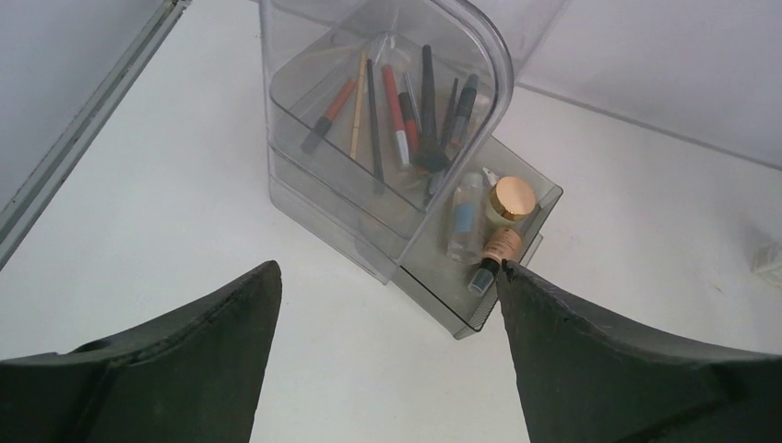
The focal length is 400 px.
| the gold-lidded jar lateral side | Right. |
| camera range to the gold-lidded jar | 0.49 m. |
